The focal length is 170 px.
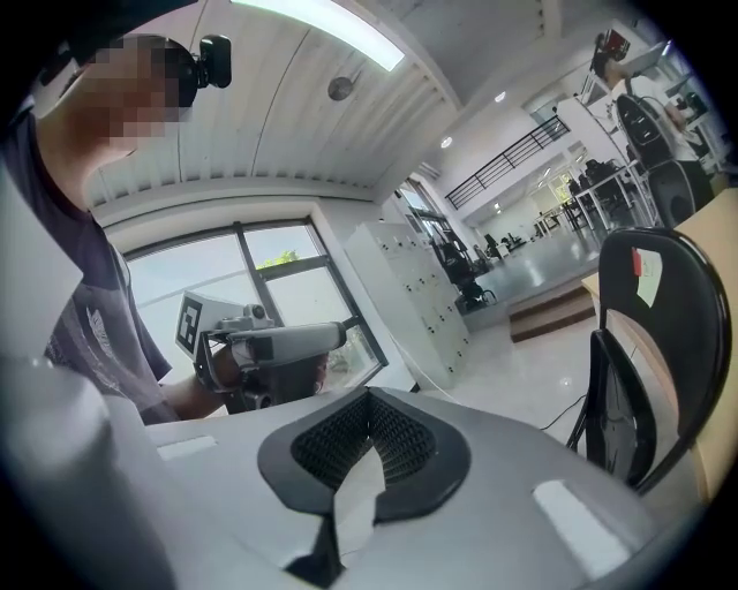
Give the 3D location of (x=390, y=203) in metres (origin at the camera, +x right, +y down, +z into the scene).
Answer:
(0.421, -1.793, 3.045)

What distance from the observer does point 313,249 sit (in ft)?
6.761

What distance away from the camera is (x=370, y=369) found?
1978 millimetres

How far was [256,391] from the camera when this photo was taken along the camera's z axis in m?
0.145

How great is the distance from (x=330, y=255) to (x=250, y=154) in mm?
1371

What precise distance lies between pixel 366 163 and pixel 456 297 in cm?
256.1

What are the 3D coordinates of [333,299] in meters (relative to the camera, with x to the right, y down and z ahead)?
(-0.387, 0.008, 1.961)

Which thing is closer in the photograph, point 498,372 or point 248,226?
point 498,372

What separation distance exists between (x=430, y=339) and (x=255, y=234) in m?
2.121

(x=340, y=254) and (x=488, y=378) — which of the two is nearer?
(x=488, y=378)

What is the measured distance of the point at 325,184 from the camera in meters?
2.022

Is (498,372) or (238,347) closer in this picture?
(238,347)

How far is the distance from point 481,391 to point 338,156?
285.5 centimetres

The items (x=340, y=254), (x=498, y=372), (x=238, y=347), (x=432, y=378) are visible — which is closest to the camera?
(x=238, y=347)

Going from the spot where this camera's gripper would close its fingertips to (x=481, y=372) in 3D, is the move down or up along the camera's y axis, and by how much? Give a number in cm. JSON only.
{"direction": "down", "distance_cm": 65.6}

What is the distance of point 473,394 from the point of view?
124.0 centimetres

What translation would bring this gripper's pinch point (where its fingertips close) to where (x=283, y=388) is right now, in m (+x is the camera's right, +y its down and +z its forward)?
(-0.078, 0.038, 0.048)

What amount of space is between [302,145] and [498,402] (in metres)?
2.871

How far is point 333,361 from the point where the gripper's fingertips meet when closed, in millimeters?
1823

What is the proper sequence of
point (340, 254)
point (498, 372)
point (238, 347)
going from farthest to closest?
point (340, 254), point (498, 372), point (238, 347)

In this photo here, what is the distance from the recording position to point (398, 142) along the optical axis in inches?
73.76

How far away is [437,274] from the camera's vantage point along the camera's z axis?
6.728 ft

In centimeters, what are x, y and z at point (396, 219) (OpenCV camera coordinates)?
(49.8, -139.8, 292.0)

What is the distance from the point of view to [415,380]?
70.71 inches

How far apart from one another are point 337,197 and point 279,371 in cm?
255.1

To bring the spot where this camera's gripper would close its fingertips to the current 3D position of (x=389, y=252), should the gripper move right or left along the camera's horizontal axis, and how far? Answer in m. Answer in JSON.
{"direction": "right", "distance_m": 0.210}

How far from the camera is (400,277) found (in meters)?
1.594
